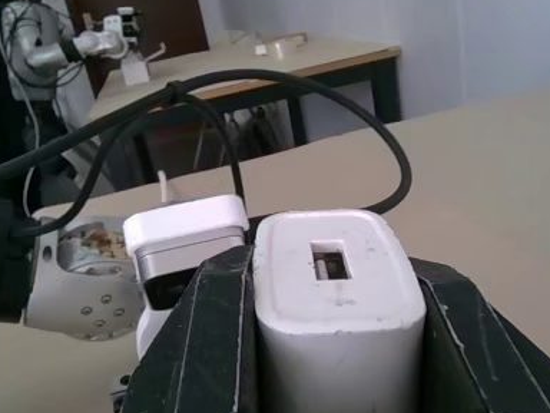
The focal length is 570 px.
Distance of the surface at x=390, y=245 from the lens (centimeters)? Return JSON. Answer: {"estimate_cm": 9}
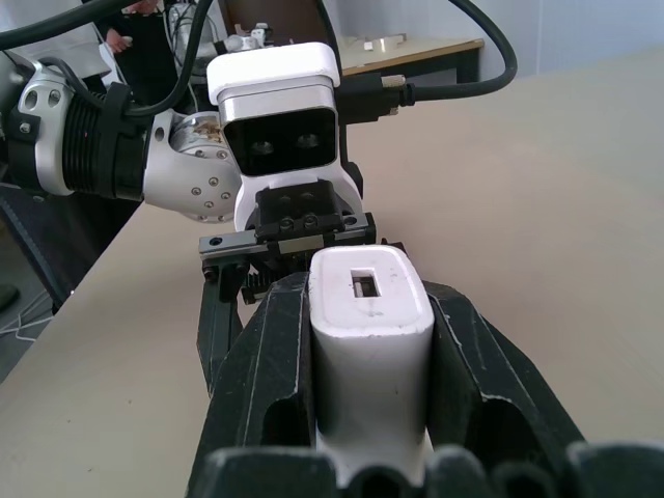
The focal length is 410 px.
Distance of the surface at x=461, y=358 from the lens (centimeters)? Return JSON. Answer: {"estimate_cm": 6}
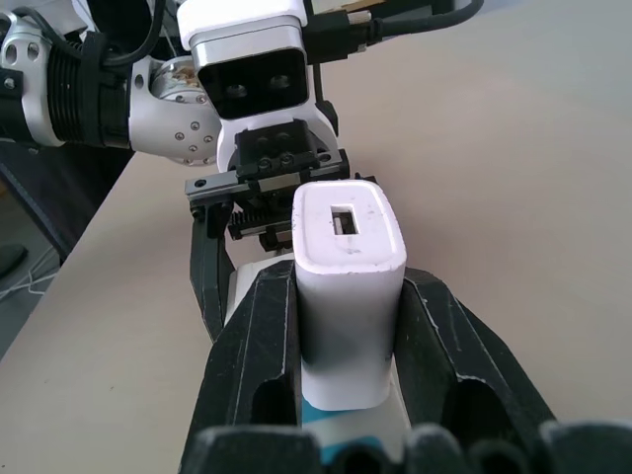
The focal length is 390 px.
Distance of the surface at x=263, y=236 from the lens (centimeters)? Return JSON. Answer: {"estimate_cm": 20}
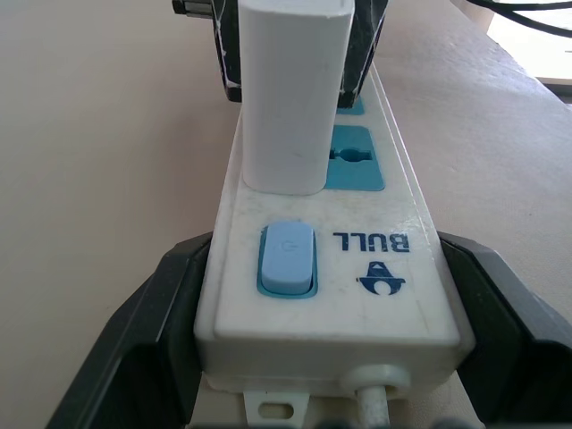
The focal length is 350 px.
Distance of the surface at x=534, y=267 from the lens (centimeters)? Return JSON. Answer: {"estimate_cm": 13}
